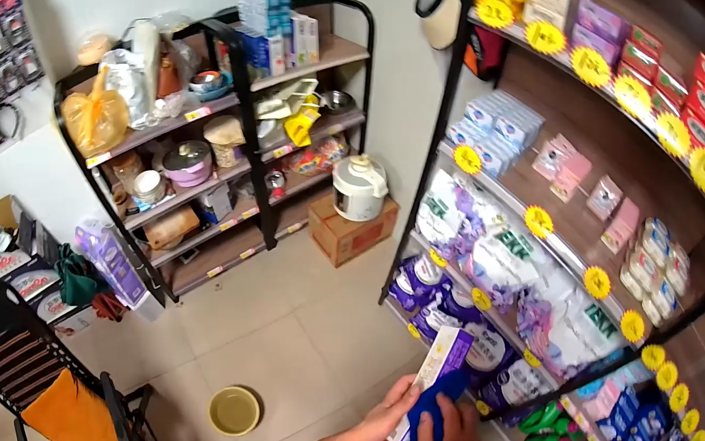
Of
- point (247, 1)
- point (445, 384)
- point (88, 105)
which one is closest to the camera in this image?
point (445, 384)

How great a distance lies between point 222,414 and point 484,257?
4.414 ft

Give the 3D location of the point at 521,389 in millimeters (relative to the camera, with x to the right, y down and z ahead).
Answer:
(851, 791, 1284)

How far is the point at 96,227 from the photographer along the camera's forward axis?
1.115m

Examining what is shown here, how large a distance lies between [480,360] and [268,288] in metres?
1.226

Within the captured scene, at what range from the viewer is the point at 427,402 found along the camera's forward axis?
415mm

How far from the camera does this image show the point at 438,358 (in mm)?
454

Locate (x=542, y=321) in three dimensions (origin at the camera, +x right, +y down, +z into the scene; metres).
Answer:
(0.661, 0.333, 0.950)

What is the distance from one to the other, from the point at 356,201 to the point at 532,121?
3.236ft

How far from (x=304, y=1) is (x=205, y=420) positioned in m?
2.213

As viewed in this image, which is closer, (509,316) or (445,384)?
(445,384)

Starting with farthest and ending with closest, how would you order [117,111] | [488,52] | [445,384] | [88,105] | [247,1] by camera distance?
[247,1], [488,52], [117,111], [88,105], [445,384]

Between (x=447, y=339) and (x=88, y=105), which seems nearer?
(x=447, y=339)

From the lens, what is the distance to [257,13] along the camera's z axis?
1.037 metres

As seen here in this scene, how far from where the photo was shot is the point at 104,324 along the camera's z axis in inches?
59.18

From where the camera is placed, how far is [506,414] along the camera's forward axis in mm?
1351

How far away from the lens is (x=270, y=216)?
1.769 meters

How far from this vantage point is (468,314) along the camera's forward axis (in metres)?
1.422

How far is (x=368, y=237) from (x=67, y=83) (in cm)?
169.9

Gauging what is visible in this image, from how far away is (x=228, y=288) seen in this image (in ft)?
5.934

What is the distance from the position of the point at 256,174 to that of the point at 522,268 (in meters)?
1.212

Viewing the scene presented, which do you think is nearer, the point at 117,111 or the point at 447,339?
the point at 447,339

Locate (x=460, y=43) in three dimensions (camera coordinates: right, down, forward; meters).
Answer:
(0.302, -0.457, 0.742)
